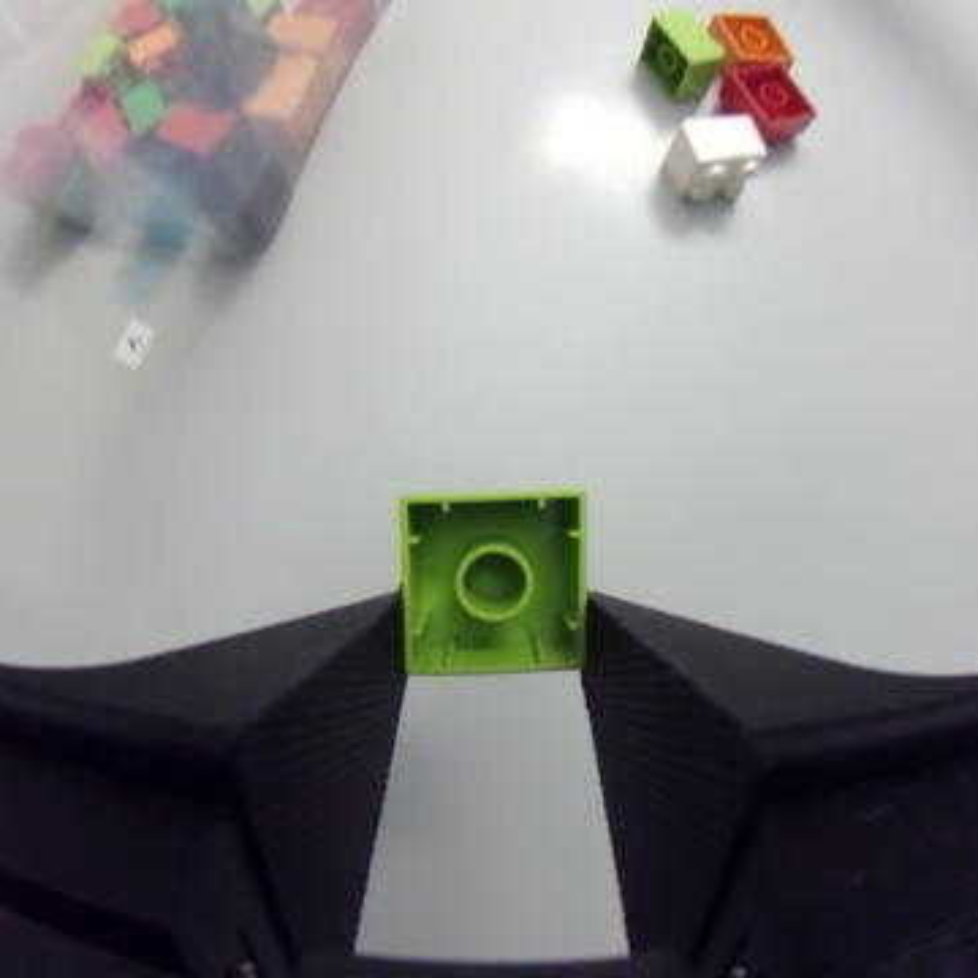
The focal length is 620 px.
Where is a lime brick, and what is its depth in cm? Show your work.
Pixel: (495, 577)
Edges: (489, 495), (494, 671)
Apparent size = sqrt((494 - 489)^2 + (671 - 495)^2) = 176 px
Real size ≈ 3.1 cm
Distance = focal length * real size / apparent size = 620 * 3.1 / 176 = 10.9 cm
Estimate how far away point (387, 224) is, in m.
0.231
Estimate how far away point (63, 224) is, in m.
0.230
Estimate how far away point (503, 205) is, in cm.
23.3
